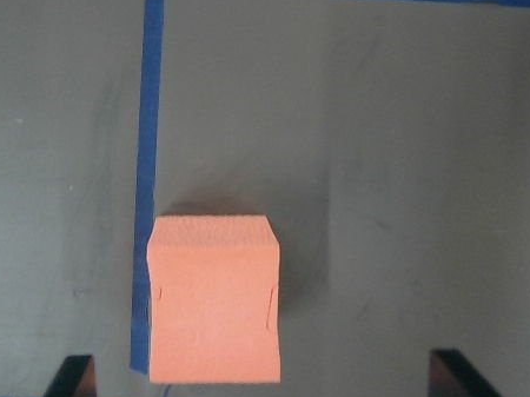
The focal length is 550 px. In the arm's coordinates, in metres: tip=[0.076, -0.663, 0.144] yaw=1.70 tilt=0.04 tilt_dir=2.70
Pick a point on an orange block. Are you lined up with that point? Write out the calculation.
Orange block: at (213, 265)
Where the gripper would land: (241, 284)
Error right in the image ≈ -0.012 m
Error up in the image ≈ 0.009 m
Image right, in the arm's axes = (cos(yaw), sin(yaw)) = (cos(1.70), sin(1.70)) = (-0.129, 0.992)
Image up, in the arm's axes = (-sin(yaw), cos(yaw)) = (-0.992, -0.129)
Move = error right × image right + error up × image up = -0.012 × (-0.129, 0.992) + 0.009 × (-0.992, -0.129) = (-0.007, -0.013) m
Target = tip + move = (0.076, -0.663) + (-0.007, -0.013) = (0.069, -0.676) m
Distance to move = √((-0.007)² + (-0.013)²) = 0.015 m
Lined up (within 0.02 m)? 0.015 < 0.02, so yes
